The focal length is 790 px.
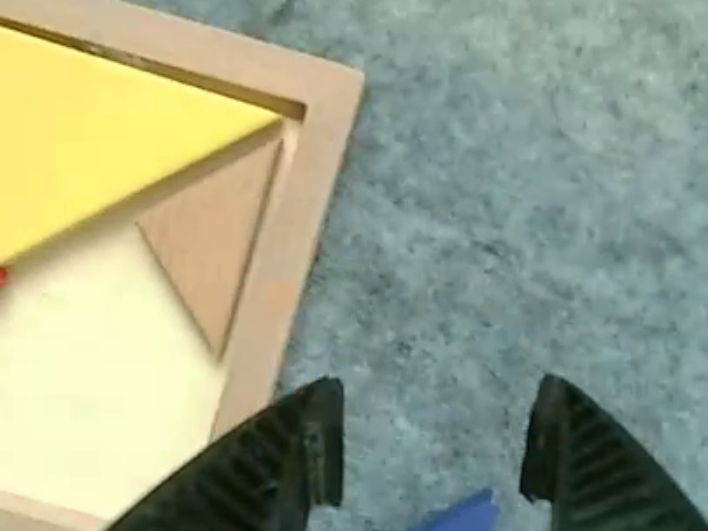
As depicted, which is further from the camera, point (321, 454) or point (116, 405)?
point (116, 405)

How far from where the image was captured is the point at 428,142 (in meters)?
0.169

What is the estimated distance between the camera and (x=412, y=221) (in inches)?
6.69

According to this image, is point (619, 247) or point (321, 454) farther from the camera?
point (619, 247)

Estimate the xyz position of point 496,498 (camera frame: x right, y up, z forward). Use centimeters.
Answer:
(3.1, -5.1, 17.4)

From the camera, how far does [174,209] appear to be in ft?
0.544

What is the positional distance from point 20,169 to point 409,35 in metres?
0.085

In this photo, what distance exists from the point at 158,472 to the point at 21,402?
33 mm

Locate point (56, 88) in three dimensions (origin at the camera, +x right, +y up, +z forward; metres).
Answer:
(-0.060, 0.036, 0.165)

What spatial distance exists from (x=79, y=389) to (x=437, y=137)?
3.71 inches

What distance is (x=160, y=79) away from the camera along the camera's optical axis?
0.164 m

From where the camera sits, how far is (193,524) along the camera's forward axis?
0.304 feet

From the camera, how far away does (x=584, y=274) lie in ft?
0.553

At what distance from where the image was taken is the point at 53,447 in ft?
0.578

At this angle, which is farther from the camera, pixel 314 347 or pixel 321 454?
pixel 314 347

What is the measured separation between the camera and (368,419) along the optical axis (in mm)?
174
